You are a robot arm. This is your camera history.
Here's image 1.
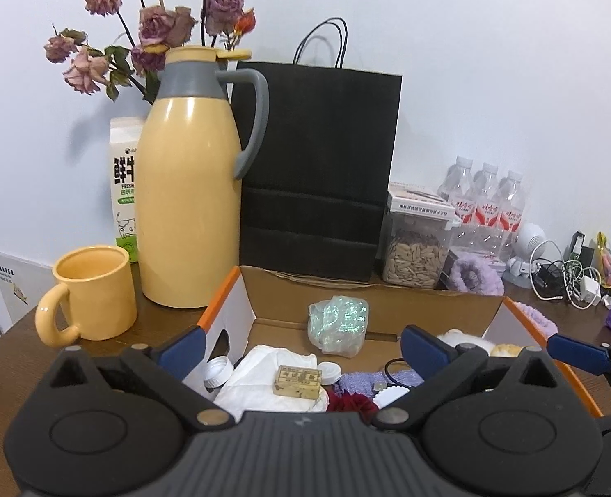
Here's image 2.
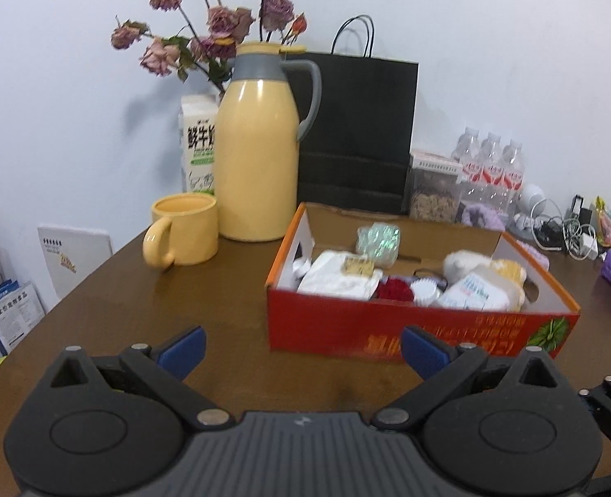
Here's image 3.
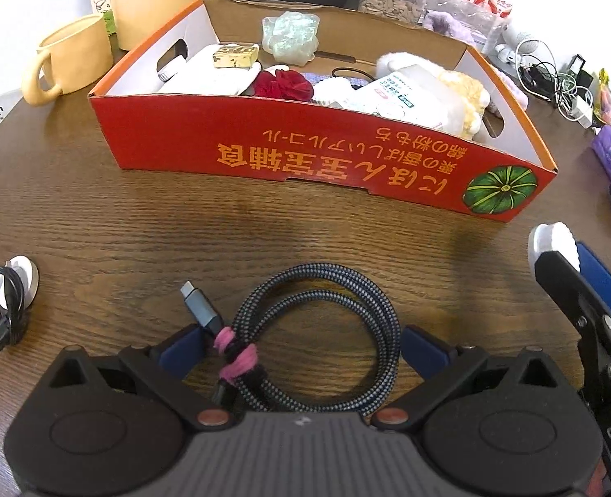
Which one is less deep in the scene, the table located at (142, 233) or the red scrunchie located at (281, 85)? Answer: table
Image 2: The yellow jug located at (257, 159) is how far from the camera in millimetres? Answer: 439
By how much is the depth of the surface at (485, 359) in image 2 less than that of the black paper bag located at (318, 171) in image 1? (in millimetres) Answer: 378
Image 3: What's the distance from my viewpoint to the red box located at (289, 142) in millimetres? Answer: 177
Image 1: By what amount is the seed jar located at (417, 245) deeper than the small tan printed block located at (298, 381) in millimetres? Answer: 268
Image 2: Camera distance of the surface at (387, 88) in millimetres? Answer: 506
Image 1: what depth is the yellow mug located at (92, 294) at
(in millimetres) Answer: 256
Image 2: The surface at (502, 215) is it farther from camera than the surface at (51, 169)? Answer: no
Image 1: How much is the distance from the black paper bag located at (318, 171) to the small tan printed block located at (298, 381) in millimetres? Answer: 333
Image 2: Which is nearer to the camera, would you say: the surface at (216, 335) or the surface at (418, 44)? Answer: surface at (216, 335)
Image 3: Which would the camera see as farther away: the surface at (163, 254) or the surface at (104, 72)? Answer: surface at (104, 72)
